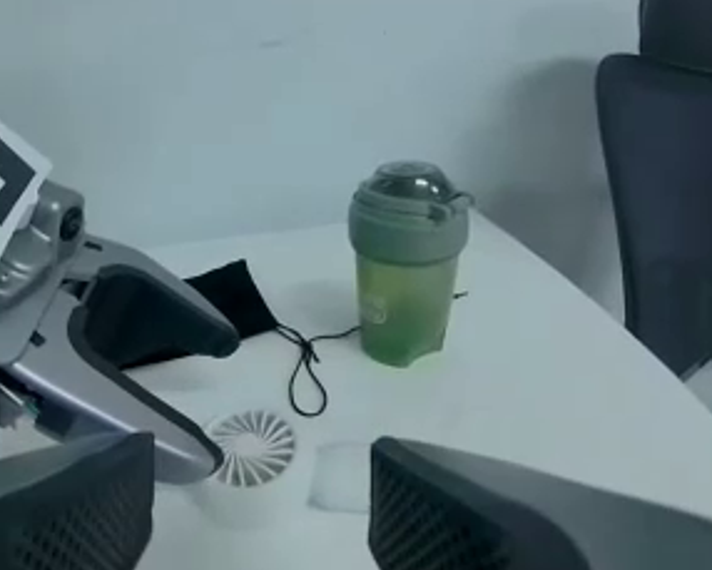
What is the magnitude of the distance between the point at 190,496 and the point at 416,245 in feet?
0.709

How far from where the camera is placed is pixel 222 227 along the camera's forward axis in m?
0.612

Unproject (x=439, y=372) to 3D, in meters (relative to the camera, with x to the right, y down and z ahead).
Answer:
(0.069, 0.071, 0.309)

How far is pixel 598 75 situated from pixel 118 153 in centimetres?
68.7

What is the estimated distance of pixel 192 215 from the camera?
58.7 cm

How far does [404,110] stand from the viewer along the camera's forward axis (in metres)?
0.591

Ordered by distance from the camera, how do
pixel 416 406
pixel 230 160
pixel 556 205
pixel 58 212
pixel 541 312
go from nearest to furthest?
pixel 58 212, pixel 416 406, pixel 541 312, pixel 230 160, pixel 556 205

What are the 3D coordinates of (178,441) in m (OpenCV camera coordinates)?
(-0.069, 0.065, 0.134)

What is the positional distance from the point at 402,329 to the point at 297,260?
234mm

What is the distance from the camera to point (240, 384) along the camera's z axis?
29.3cm

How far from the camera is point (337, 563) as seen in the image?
0.180 m

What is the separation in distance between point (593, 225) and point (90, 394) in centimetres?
95.5

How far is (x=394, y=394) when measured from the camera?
0.947 ft

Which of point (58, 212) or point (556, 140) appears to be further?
point (556, 140)

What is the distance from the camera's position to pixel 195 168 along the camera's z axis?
551mm

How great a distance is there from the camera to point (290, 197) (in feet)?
2.020

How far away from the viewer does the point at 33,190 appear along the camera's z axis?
118 millimetres

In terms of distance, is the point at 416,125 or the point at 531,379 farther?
the point at 416,125

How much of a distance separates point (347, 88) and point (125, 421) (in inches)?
22.39

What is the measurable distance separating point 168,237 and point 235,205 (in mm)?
137

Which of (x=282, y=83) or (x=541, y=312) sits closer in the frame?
(x=541, y=312)

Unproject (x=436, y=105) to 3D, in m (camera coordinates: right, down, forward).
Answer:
(0.145, -0.297, 0.600)

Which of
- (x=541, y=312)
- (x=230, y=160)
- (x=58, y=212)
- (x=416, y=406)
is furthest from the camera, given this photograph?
(x=230, y=160)
